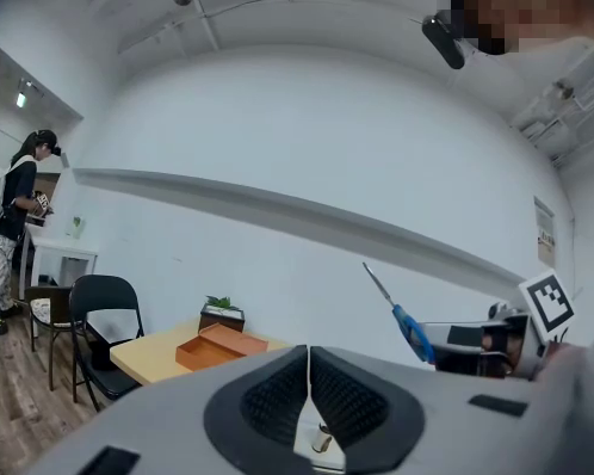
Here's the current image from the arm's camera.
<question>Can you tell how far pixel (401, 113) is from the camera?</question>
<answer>944 mm</answer>
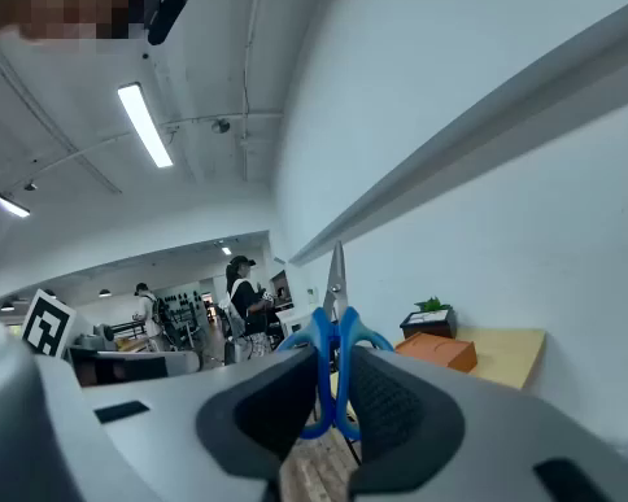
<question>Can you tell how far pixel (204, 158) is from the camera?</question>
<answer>2780 mm</answer>
